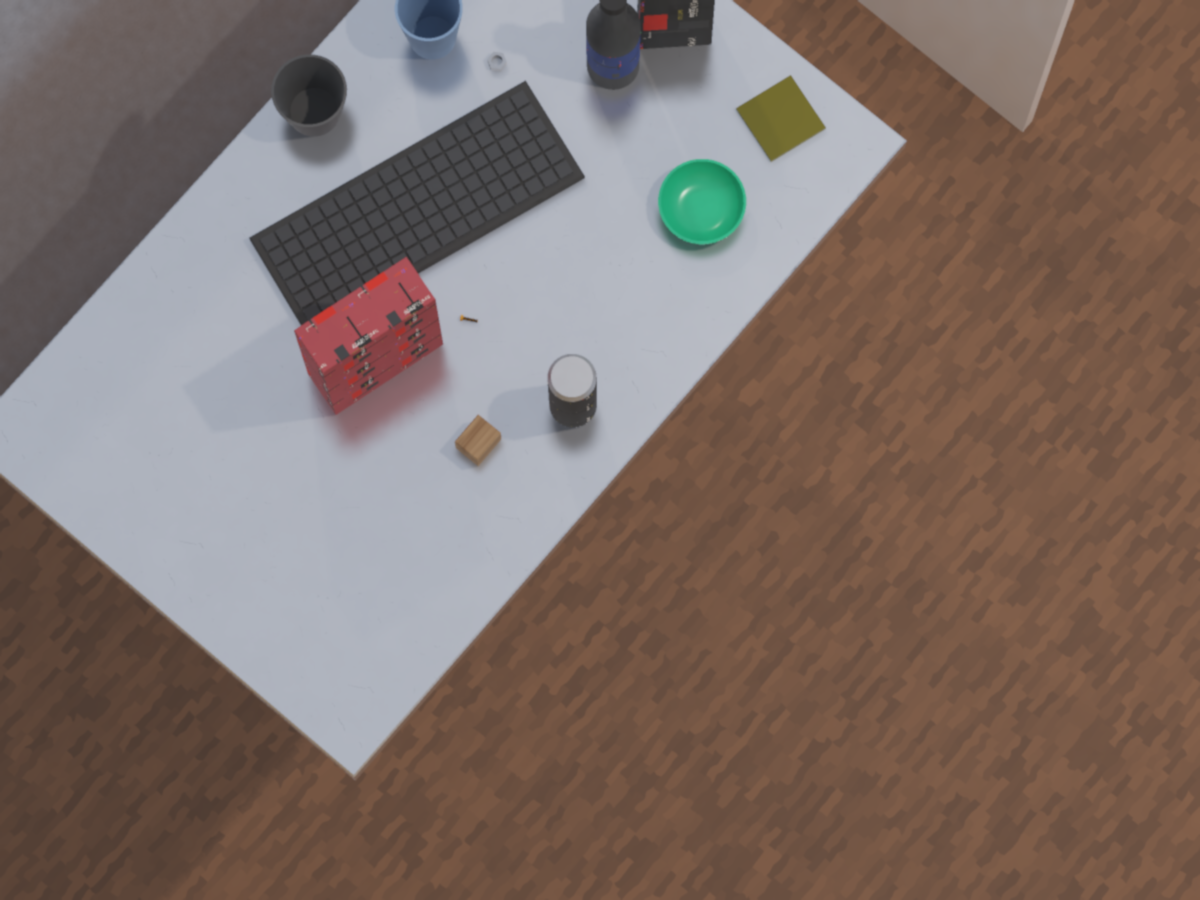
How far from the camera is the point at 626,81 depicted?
4.41 meters

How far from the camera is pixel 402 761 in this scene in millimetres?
4985

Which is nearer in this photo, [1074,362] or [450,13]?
[450,13]

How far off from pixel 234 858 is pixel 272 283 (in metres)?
0.92

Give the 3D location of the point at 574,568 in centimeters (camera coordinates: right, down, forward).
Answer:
(-3.3, 15.2, 503.8)

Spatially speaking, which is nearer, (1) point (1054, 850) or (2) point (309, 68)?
(2) point (309, 68)

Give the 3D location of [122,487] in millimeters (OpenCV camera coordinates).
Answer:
(-526, 41, 4328)

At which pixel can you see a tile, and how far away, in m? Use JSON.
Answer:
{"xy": [780, 118], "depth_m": 4.410}

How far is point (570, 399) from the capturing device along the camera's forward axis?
4212 millimetres

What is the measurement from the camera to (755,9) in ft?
17.06

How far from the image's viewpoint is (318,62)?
436.3 centimetres

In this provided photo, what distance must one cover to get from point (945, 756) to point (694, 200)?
95.2 cm

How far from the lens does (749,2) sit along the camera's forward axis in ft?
17.07

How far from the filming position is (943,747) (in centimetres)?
498.7

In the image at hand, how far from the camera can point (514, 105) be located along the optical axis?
4406 millimetres

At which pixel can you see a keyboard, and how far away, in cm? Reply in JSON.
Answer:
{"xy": [420, 202], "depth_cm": 438.2}

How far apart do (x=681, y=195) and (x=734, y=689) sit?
85.2 cm

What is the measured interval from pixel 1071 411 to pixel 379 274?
1.25m
